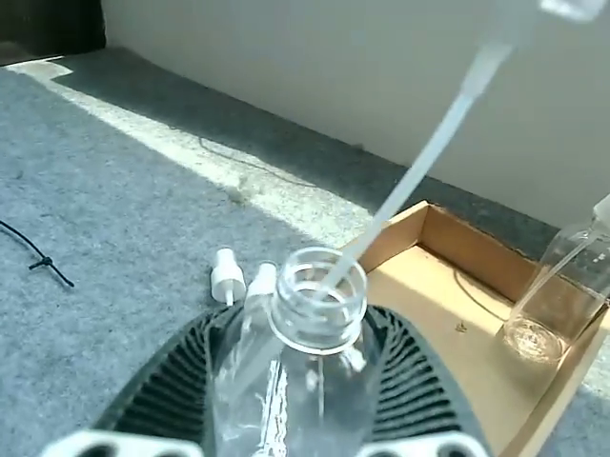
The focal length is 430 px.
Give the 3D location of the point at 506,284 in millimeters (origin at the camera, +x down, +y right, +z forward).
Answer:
(42, 146, 330)

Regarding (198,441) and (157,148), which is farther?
(157,148)

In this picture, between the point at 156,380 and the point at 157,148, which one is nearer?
the point at 156,380

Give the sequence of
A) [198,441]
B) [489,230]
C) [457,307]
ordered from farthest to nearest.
[489,230] > [457,307] > [198,441]

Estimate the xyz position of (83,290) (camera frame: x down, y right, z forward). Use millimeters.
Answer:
(42, -158, 293)

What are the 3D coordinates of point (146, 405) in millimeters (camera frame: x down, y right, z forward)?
(33, -32, 82)

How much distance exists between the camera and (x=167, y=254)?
0.331 metres

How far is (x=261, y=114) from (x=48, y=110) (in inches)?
9.61

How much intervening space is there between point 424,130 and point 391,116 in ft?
0.131

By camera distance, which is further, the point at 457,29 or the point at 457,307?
the point at 457,29

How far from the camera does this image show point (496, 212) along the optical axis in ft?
1.410

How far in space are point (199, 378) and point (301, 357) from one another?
0.075 ft

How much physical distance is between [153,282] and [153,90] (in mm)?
356

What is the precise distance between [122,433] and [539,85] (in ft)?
1.353

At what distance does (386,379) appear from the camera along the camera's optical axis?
0.094 m

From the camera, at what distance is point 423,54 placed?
41.9 centimetres

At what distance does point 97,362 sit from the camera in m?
0.253

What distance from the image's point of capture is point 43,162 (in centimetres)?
40.9

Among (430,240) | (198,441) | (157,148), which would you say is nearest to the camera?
(198,441)

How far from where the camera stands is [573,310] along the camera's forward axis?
26.5 cm

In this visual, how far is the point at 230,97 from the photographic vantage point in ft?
1.908

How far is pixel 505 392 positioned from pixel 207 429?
0.237 m

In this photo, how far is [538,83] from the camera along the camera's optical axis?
0.376m
